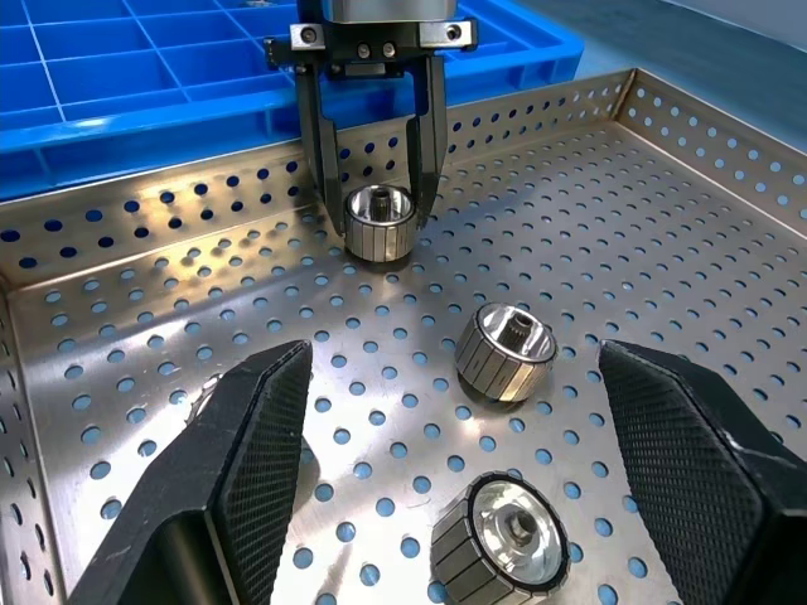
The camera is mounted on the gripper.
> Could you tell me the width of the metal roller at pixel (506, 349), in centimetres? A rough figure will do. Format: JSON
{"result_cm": 3}
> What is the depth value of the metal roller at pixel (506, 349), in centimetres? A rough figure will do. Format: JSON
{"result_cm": 18}
